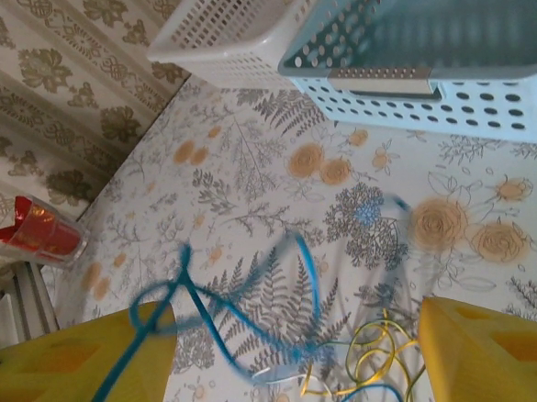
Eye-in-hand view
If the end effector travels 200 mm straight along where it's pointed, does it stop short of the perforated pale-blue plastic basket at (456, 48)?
Yes
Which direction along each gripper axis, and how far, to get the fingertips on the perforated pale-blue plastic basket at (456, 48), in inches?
5.9 in right, 1.8 in up, 10.8 in forward
